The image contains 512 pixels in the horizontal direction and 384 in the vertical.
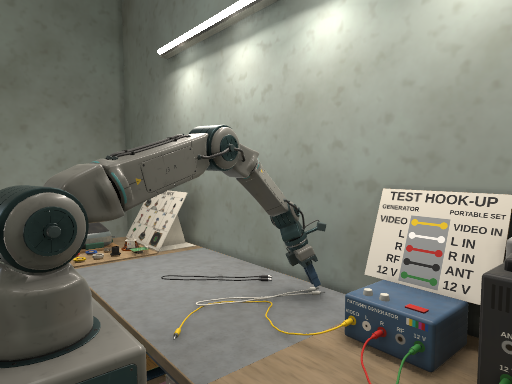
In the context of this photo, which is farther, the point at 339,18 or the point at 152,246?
the point at 152,246

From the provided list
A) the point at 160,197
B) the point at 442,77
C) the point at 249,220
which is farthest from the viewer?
the point at 160,197

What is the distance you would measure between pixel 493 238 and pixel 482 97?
12.25 inches

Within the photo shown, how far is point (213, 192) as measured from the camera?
5.391 feet

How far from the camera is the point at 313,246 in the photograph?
1.185 metres

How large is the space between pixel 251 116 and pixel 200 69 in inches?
18.43

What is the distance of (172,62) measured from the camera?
1.898 metres

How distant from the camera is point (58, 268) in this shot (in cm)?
48.7

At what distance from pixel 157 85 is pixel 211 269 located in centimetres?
123.2

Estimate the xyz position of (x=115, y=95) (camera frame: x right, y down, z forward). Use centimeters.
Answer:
(-96.9, -66.5, 243.0)

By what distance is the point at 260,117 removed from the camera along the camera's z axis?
1364mm

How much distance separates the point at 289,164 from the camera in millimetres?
1255

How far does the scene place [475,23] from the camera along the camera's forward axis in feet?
2.588

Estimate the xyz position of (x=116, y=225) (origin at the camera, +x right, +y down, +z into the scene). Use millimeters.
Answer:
(-982, 236, 2481)

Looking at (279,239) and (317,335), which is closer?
(317,335)

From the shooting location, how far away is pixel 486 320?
58.0 centimetres

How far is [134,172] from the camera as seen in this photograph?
586 millimetres

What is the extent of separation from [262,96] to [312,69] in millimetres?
255

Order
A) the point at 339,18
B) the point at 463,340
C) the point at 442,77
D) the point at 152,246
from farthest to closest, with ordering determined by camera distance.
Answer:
the point at 152,246 → the point at 339,18 → the point at 442,77 → the point at 463,340

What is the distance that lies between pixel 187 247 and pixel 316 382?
3.802 ft

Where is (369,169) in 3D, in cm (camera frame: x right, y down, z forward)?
(32.5, -6.4, 101.0)

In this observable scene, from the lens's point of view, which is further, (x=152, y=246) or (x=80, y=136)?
(x=80, y=136)

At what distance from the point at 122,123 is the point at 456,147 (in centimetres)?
219.4
